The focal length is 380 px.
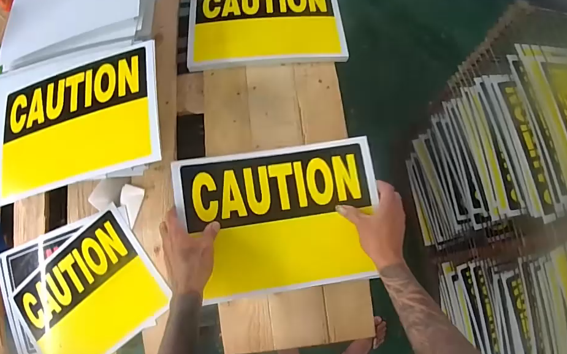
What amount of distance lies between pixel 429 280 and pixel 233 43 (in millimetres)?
1133

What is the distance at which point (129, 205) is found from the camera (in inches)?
28.53

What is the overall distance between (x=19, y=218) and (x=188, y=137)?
1.446 feet

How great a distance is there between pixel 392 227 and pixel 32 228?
2.443ft

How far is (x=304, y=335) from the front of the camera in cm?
67.3

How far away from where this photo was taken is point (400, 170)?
1786mm

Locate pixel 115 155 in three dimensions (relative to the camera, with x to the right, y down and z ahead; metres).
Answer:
(-0.285, -0.044, 0.597)

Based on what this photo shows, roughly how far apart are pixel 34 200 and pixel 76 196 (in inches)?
4.63

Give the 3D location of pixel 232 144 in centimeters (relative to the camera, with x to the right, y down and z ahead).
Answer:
(-10.4, -6.7, 77.0)

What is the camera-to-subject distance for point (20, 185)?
1.916 ft

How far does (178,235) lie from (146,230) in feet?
0.634

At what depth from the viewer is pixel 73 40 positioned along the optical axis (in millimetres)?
666

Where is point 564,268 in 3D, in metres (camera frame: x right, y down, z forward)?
(0.607, 0.172, 0.628)

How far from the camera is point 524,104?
2.346ft

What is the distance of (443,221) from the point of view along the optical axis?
1213 mm

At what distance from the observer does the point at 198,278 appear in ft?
1.710

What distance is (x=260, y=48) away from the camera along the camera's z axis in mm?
787

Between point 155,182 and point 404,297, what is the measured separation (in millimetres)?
527
